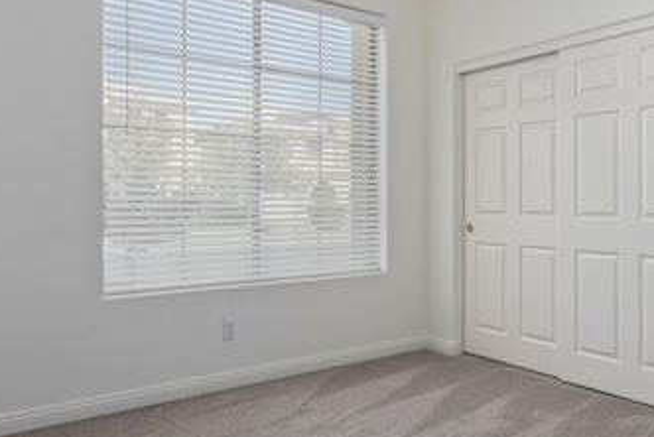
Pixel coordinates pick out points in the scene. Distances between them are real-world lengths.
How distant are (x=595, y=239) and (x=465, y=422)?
50.6 inches

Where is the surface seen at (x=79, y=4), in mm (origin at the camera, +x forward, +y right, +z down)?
(3217, -1237, -1096)

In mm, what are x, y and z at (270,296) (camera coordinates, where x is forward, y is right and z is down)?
(3830, -327, 479)

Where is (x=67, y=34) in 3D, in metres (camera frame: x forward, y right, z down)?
(3.19, -1.28, -0.93)

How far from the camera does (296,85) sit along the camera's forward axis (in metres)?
3.92

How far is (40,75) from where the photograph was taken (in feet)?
10.3

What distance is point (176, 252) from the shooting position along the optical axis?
11.6ft

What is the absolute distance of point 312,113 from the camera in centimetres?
398

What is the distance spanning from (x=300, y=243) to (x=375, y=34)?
1.60m

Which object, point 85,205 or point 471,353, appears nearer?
point 85,205

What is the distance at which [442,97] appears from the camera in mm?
4313

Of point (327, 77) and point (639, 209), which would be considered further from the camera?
point (327, 77)

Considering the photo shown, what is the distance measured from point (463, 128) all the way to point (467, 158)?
0.73ft

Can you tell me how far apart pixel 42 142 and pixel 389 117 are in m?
2.17

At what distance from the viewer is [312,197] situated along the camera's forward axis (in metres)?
4.02

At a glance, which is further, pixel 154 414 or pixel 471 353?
pixel 471 353

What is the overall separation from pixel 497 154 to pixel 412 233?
87cm

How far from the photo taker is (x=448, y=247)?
432 centimetres

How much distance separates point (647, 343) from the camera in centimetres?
306

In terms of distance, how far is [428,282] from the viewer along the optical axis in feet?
14.8

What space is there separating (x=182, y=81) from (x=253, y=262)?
45.2 inches
